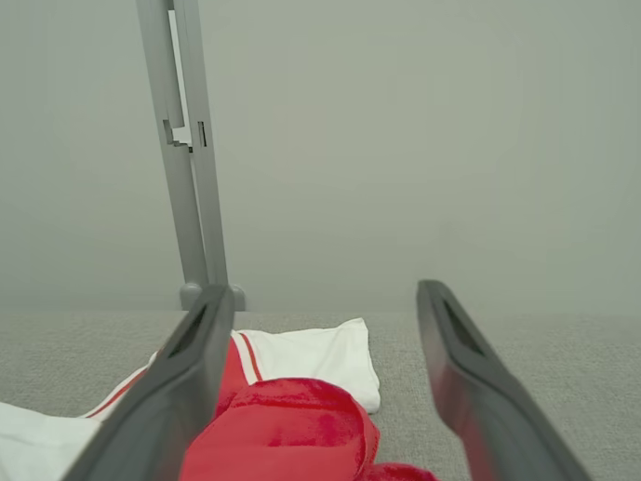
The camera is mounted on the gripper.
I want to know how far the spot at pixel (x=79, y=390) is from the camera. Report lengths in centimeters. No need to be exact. About 31 centimeters.
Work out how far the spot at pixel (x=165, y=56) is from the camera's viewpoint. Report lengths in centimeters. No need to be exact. It's roughly 63 centimeters from the lens.
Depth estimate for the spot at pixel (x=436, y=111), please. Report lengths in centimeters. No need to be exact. The depth is 64 centimeters.
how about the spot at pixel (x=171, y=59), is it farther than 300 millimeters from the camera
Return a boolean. true
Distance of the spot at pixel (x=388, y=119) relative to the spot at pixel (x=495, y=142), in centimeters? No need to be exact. About 15 centimeters.
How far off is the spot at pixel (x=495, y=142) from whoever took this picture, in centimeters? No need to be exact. I'd say 65 centimeters.
